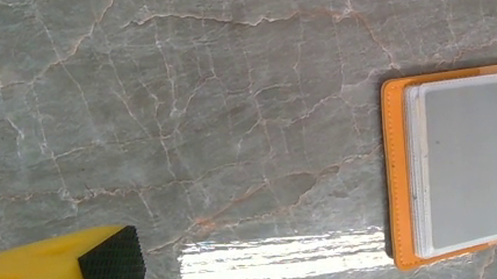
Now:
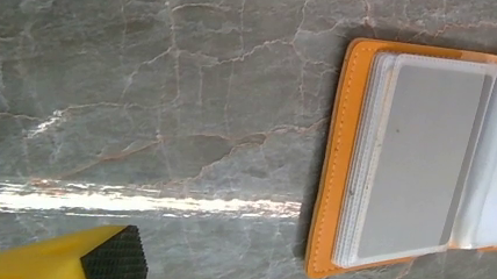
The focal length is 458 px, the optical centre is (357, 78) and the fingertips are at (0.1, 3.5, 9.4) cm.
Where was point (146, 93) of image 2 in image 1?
[251, 152]
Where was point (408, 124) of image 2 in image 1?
[446, 136]
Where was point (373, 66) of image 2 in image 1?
[404, 98]
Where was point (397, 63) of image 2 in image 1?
[421, 91]
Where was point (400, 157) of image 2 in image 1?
[447, 162]
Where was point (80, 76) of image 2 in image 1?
[210, 149]
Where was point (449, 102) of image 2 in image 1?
[478, 111]
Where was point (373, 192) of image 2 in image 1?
[431, 193]
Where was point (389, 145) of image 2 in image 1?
[434, 155]
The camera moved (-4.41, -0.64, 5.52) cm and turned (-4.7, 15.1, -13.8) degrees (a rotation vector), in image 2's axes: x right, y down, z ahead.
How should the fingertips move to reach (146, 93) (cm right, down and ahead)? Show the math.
Same point in image 1: (251, 152)
Lens distortion: small
Without the rotation = (251, 152) rotated by (4.7, -15.1, 13.8) degrees = (103, 74)
Disparity in x = 103 - 146 = -43 px
Pixels from centre = 103 - 357 = -254 px
Depth = (focal length * move right - pixels from centre * move ahead) / disparity = (458 * (-4.41) - (-254) * 5.52) / (-43) = (-2019.78 - (-1402.08)) / (-43) = -617.7 / (-43) = 14.4 cm
Right of the camera = (x - centre x) * depth / focal length = (146 - 357) * 14.4 / 458 = -6.6 cm
Down from the camera = (y - centre y) * depth / focal length = (93 - 78) * 14.4 / 458 = 0.5 cm
Offset = (right, down, depth) - fingertips = (-6.6, 0.5, 14.4) - (0.1, 3.5, 9.4) = (-6.7, -3.0, 5.0) cm
Would closing now pinch that exact spot? no
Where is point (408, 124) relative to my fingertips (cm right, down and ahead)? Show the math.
Same point in image 1: (446, 136)
Lens distortion: small
Without the rotation = (446, 136) rotated by (4.7, -15.1, 13.8) degrees = (313, 103)
Disparity in x = 313 - 408 = -95 px
Pixels from centre = 313 - 357 = -44 px
Depth = (focal length * move right - pixels from centre * move ahead) / disparity = (458 * (-4.41) - (-44) * 5.52) / (-95) = (-2019.78 - (-242.88)) / (-95) = -1776.9 / (-95) = 18.7 cm
Right of the camera = (x - centre x) * depth / focal length = (408 - 357) * 18.7 / 458 = 2.1 cm
Down from the camera = (y - centre y) * depth / focal length = (124 - 78) * 18.7 / 458 = 1.9 cm
Offset = (right, down, depth) - fingertips = (2.1, 1.9, 18.7) - (0.1, 3.5, 9.4) = (2.0, -1.6, 9.3) cm
Would closing now pinch that exact spot? no
